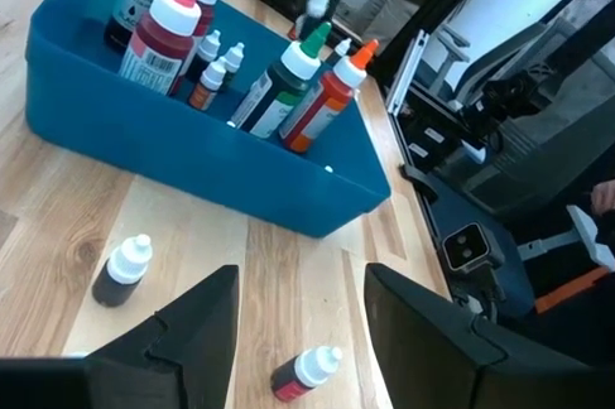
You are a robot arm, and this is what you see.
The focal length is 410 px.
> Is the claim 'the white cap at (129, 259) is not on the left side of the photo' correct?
no
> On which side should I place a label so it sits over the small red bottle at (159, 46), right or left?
left
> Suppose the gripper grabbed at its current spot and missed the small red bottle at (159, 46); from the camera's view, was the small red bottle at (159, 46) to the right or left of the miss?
left
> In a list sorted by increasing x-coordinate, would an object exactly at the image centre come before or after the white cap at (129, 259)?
after
